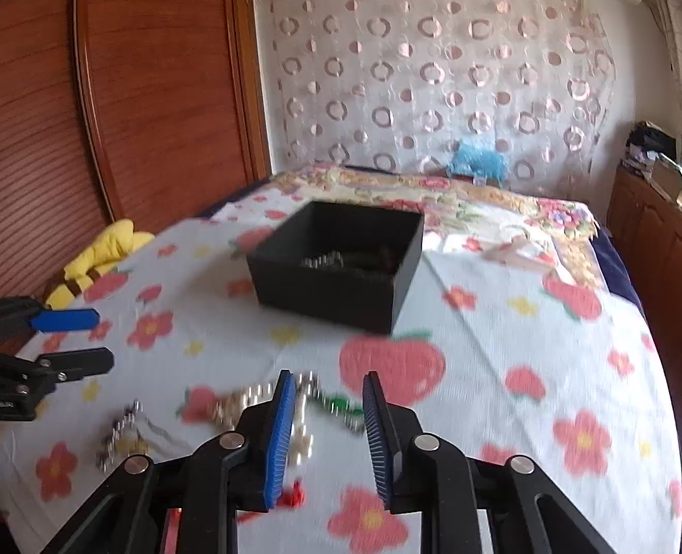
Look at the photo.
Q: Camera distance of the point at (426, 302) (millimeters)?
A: 286 mm
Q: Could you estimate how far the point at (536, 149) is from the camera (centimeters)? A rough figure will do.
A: 162 cm
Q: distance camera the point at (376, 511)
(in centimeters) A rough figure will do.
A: 14 cm
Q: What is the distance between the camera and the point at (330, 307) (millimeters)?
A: 257 mm
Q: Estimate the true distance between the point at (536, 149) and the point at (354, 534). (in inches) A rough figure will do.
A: 85 in
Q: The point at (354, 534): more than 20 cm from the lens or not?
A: no
